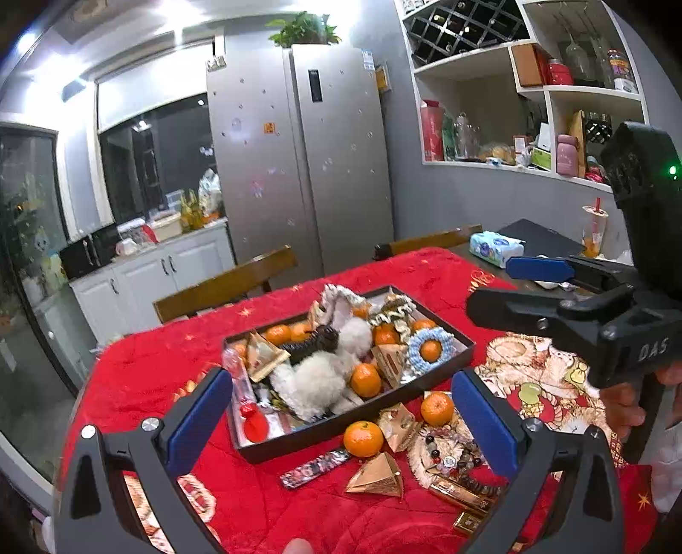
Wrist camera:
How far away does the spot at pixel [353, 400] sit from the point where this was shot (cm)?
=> 28.0
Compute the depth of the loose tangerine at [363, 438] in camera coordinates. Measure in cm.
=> 22.8
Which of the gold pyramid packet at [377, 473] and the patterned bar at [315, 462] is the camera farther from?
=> patterned bar
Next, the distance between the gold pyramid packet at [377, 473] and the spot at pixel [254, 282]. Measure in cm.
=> 74.3
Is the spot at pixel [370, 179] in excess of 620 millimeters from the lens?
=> Yes
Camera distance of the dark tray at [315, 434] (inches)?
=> 9.7
